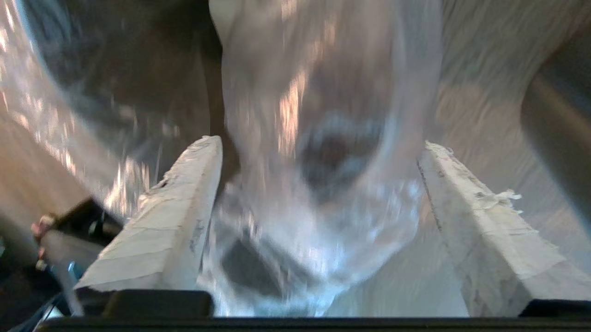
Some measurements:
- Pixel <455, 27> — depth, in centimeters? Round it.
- I'd say 34 cm.
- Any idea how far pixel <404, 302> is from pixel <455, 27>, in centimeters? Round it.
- 55 cm or so.
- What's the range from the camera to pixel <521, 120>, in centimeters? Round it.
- Depth: 38 cm.
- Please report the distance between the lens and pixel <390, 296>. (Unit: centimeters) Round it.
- Roughly 66 cm.
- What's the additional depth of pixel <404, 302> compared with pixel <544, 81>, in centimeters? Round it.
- It's 30 cm farther away.
